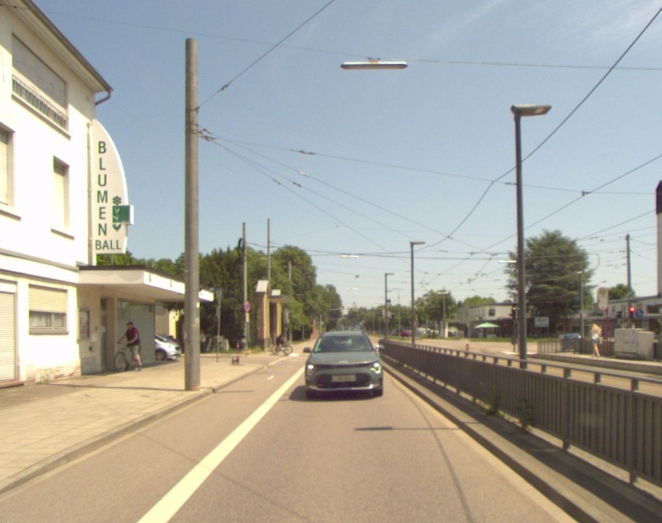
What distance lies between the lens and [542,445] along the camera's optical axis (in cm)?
650

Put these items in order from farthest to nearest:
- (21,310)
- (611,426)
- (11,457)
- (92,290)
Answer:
(92,290) > (21,310) > (11,457) > (611,426)

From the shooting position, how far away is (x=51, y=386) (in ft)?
49.6

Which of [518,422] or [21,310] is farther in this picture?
[21,310]

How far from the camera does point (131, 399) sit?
13084 mm

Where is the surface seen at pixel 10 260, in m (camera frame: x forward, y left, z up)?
(14.11, 8.11, -0.06)

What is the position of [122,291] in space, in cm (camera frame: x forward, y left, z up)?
(2056, 776, -124)

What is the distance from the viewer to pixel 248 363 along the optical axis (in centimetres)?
2768

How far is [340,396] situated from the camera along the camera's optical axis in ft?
38.2

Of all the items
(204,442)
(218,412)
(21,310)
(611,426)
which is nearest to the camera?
(611,426)

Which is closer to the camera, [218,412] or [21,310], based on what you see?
[218,412]

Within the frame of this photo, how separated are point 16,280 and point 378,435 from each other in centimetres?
1102

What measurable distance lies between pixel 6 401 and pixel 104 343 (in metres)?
7.98

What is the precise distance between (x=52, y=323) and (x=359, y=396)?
948 centimetres

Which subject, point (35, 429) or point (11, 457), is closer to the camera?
point (11, 457)

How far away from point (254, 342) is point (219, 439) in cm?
3018

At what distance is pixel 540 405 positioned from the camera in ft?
21.9

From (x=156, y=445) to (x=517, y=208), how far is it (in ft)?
21.1

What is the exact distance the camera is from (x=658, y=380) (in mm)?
18206

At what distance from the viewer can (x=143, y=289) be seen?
1998 centimetres

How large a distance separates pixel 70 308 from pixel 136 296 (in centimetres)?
568

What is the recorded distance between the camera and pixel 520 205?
8093mm

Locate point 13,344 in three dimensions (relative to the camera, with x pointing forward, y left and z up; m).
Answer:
(14.19, 8.25, -2.23)
